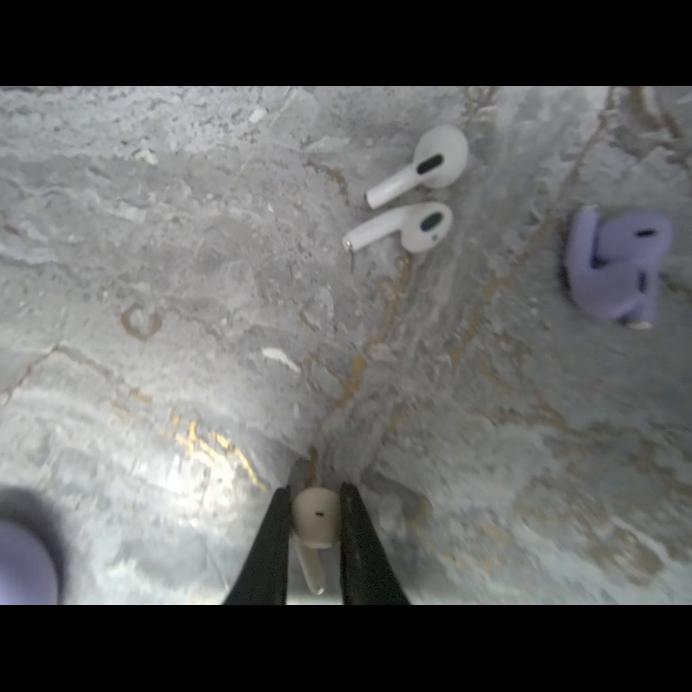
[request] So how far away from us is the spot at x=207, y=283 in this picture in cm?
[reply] 9.5 cm.
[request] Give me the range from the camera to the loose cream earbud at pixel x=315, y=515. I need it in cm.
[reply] 8.0 cm.
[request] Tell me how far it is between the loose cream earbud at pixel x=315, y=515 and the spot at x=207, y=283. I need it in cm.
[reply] 7.7 cm.
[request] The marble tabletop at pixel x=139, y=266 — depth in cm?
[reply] 9.4 cm.
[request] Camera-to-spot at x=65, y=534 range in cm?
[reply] 9.4 cm.
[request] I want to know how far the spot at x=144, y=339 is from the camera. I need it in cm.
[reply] 9.5 cm.
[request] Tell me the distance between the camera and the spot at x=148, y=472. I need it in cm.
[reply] 9.6 cm.
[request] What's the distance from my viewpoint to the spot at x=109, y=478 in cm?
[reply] 9.5 cm.
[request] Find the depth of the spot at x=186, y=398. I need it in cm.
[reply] 9.6 cm.
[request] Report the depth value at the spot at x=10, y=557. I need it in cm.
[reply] 8.1 cm.
